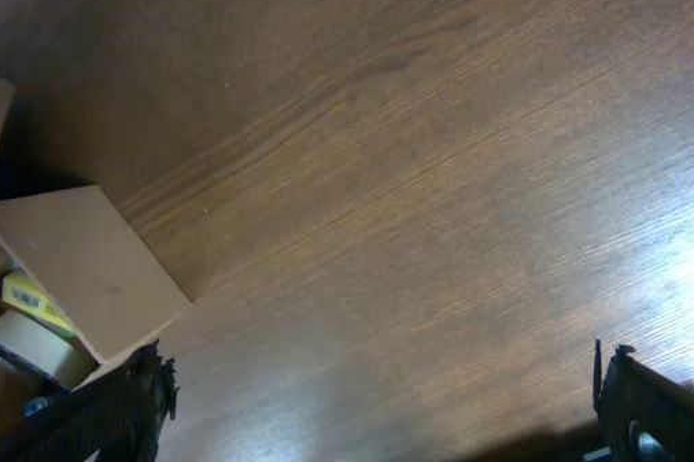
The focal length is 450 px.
What is the depth value of the box at x=62, y=229? Reply in plain English.
328 mm.

Looking down from my wrist, is the box at x=62, y=229 off to my left?
yes

